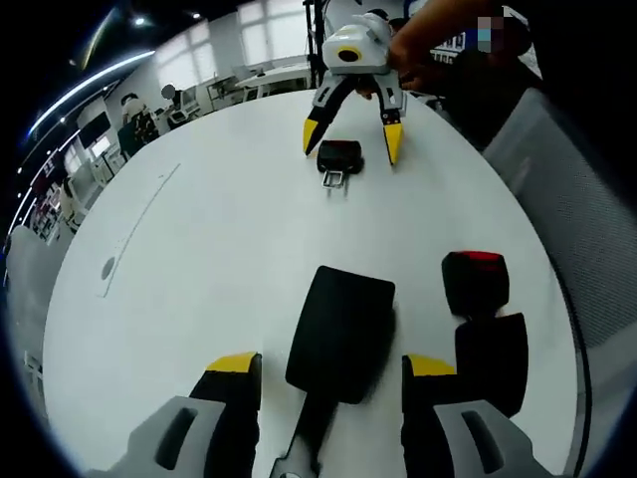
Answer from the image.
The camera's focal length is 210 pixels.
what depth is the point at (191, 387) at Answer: 0.114 m
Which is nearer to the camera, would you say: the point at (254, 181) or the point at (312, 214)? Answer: the point at (312, 214)
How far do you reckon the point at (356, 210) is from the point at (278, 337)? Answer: 0.134 m
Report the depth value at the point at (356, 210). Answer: 0.200 m
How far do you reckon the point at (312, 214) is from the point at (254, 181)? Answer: 0.104 m
